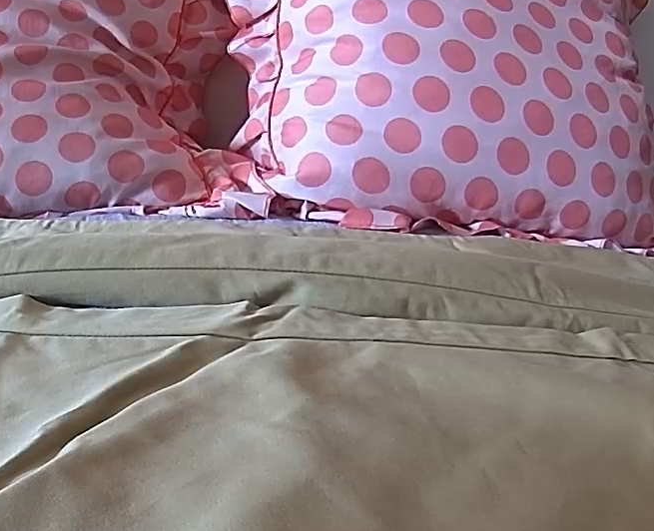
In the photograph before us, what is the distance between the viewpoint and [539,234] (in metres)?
0.500

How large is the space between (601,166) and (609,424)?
34.6cm

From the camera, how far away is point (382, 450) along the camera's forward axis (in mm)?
167

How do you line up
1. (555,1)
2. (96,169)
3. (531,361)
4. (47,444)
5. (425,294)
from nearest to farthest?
(47,444)
(531,361)
(425,294)
(96,169)
(555,1)

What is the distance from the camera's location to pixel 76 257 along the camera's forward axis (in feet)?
0.841

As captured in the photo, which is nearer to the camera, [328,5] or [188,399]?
[188,399]

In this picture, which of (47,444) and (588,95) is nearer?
(47,444)

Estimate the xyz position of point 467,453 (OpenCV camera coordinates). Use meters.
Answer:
(0.042, 0.052, 0.170)

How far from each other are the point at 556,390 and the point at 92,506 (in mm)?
170

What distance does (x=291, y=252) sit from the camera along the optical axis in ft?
0.928

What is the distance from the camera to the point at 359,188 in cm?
47.0

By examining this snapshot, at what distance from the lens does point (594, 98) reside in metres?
0.487

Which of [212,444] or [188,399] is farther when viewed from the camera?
[188,399]

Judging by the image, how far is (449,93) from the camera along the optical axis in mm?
462

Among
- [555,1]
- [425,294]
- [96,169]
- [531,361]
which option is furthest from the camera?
[555,1]

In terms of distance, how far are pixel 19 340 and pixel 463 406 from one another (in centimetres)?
16.6

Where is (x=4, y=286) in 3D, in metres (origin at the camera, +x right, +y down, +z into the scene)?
(-0.142, 0.005, 0.249)

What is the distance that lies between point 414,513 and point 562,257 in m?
0.256

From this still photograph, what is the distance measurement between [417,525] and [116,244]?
190 millimetres

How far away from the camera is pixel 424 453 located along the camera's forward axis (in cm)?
16.8

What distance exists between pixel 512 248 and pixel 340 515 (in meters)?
0.250

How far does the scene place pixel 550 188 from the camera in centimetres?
47.9

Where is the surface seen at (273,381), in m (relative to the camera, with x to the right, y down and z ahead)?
(-0.017, 0.038, 0.198)
